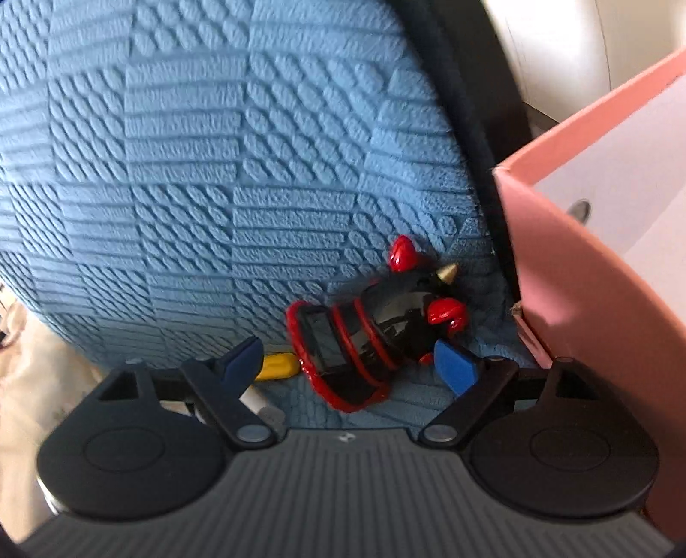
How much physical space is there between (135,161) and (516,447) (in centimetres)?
15.7

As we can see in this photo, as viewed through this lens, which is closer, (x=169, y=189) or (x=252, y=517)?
(x=252, y=517)

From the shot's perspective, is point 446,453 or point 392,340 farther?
point 392,340

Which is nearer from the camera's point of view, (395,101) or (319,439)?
(319,439)

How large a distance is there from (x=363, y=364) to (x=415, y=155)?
97 millimetres

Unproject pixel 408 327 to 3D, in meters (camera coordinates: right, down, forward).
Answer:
(0.027, 0.027, 0.142)

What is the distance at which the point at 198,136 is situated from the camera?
0.103m

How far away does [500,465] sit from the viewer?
4.4cm

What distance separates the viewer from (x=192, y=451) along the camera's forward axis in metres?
0.048

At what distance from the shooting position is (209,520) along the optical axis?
1.30 inches

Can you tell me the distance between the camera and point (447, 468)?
47 millimetres

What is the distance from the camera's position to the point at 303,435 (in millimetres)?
57

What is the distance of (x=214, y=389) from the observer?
72 millimetres

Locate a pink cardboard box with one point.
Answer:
(600, 257)

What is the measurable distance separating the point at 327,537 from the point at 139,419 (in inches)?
1.83

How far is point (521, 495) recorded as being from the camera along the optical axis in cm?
3.5

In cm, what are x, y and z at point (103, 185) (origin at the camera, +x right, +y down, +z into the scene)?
(-11.6, -3.9, 11.2)

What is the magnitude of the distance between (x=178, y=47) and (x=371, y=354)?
0.154 metres
